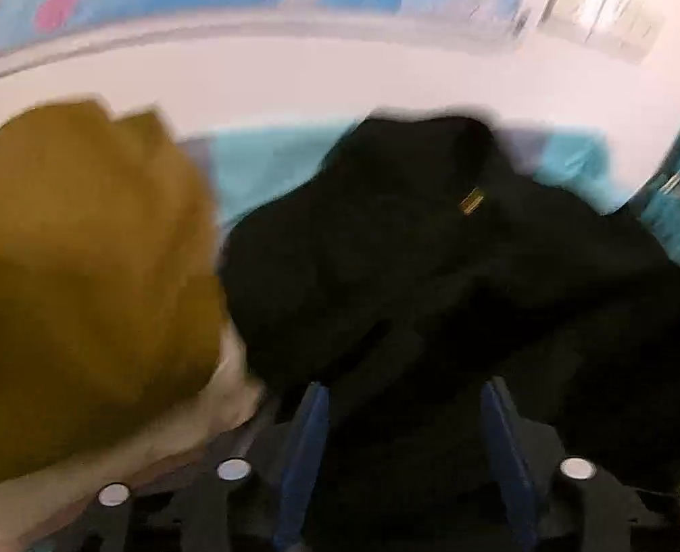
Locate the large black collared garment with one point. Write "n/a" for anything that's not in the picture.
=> (x=444, y=268)
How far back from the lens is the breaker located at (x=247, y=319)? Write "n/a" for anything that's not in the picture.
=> n/a
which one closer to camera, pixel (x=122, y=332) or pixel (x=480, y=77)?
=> Pixel (x=122, y=332)
